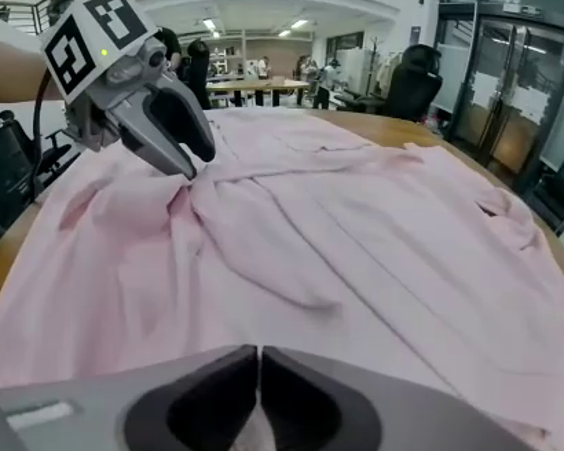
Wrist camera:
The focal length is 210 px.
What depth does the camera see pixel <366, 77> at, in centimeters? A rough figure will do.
I'd estimate 428cm.
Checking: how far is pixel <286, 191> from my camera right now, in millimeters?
I'd say 229mm.
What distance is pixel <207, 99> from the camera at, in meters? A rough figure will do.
It's roughly 1.84m from the lens.
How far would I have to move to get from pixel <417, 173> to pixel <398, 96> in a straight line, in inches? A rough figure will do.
Somewhere around 49in.
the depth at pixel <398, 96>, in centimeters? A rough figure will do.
I'd estimate 113cm.
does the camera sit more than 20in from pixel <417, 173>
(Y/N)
N
